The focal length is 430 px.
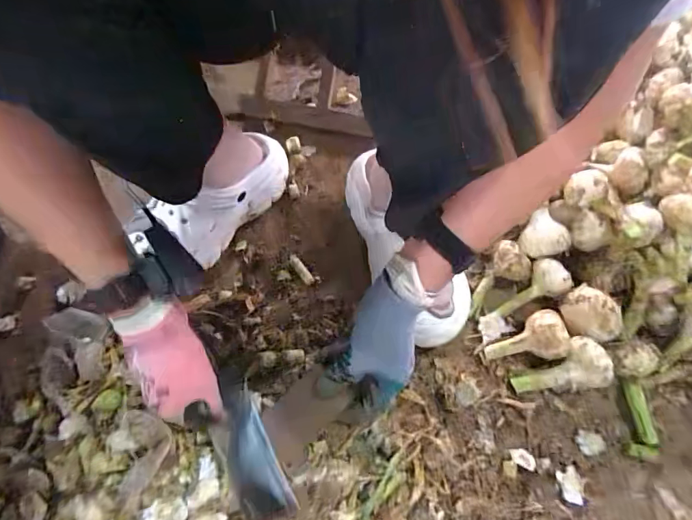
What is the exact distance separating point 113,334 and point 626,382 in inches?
23.54

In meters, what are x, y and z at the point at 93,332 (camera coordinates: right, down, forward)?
(-0.293, 0.085, 0.504)

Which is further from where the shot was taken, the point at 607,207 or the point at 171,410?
the point at 607,207

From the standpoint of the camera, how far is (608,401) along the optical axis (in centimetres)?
51.1

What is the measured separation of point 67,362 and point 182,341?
0.611ft

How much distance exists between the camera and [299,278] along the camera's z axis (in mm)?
568

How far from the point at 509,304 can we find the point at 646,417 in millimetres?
190

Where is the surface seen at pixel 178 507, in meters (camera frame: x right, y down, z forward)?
(-0.163, 0.241, 0.424)

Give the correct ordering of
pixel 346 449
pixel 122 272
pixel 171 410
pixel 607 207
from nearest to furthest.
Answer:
pixel 122 272 → pixel 171 410 → pixel 346 449 → pixel 607 207

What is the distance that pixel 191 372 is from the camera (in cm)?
39.9

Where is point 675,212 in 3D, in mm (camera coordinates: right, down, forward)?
(366, -53, 484)

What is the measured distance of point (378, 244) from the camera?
1.713 ft

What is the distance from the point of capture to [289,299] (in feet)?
1.798

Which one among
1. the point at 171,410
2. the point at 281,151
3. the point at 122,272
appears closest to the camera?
the point at 122,272

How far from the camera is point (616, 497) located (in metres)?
0.460

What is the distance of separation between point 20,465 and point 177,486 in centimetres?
16.7

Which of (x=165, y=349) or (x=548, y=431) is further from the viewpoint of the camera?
(x=548, y=431)

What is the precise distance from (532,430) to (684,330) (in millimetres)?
207

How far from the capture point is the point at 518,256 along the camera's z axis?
1.756 feet

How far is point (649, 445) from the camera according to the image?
47.9cm

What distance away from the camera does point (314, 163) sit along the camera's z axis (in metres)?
0.651

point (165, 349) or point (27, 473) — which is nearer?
point (165, 349)

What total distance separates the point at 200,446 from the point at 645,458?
479mm
